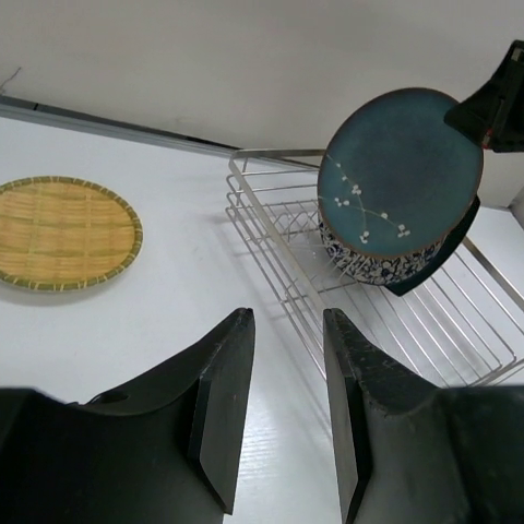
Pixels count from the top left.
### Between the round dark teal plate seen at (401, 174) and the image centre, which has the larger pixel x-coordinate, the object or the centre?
the object

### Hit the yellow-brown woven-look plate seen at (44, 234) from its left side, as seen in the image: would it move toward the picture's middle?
yes

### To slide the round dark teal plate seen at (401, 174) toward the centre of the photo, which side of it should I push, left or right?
right

